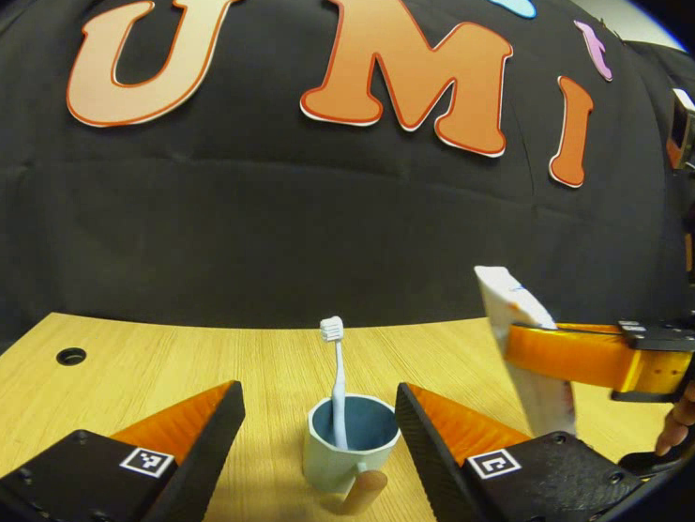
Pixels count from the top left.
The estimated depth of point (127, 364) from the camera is 33.2 cm.
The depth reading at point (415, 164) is 47.1 cm.
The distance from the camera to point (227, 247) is 45.3 cm.
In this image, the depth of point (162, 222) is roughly 40.4 cm.
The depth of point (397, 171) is 46.9 cm.
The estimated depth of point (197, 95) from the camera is 33.1 cm.
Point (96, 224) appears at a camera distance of 36.7 cm.
